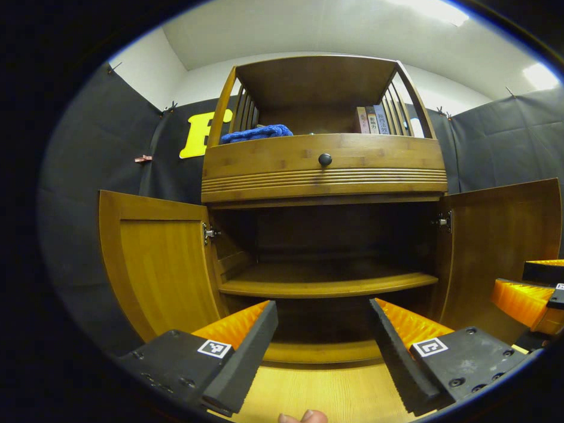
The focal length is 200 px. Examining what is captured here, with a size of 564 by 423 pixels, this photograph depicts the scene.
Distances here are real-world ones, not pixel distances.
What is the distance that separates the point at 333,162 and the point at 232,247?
399 millimetres

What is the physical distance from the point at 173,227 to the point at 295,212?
512mm

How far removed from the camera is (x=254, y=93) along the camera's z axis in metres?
0.688

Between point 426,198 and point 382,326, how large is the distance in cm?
36.5

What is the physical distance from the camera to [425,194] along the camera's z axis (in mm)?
326

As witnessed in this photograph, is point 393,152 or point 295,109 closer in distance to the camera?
point 393,152

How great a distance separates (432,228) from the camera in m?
0.361

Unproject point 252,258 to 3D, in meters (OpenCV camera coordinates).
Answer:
(-0.123, 0.208, 0.727)

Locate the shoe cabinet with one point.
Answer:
(325, 175)

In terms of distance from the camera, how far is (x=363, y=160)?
357 millimetres

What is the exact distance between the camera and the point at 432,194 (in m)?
0.321

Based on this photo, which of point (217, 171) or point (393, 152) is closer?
point (393, 152)

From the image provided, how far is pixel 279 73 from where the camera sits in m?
0.550

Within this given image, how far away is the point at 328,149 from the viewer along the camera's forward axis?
37.6 cm

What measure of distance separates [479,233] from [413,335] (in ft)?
0.985

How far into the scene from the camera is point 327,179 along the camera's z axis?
1.215ft

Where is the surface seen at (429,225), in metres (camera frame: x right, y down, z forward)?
(0.368, 0.041, 0.375)

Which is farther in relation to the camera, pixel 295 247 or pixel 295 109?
pixel 295 109
